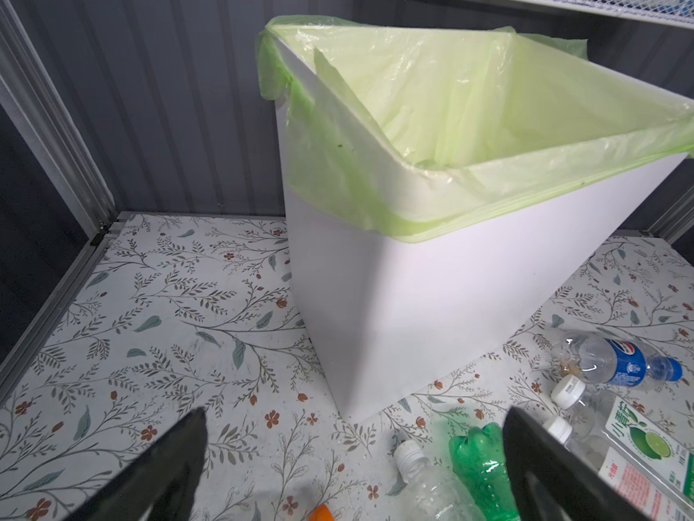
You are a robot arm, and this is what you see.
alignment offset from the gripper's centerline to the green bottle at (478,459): right: 12.5 centimeters, down: 21.1 centimeters
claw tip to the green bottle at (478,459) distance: 27.1 centimeters
